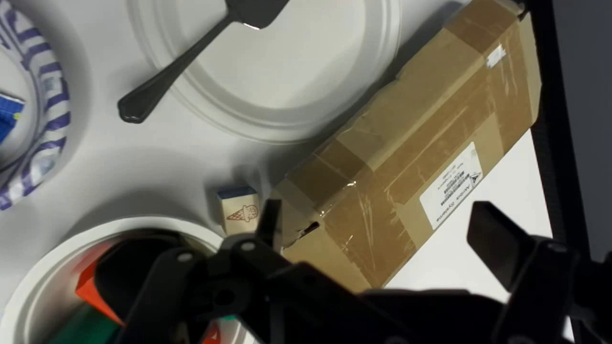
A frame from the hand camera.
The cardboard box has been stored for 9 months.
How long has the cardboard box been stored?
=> It has been stored for 9 months.
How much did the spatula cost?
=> I can't tell the spatula's price from the photo.
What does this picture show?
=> A robot gripper is above a white surface with a taped cardboard box, a white plate with a black spatula on it, a patterned bowl or plate, a small block and a white container holding several things.
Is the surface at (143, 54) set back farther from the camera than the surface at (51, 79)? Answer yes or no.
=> Yes.
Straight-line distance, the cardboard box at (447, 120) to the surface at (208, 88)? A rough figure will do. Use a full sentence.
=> The actual distance between the cardboard box at (447, 120) and the surface at (208, 88) is close to 20 centimetres.
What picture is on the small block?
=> It has a picture of an ice cream cone on it.
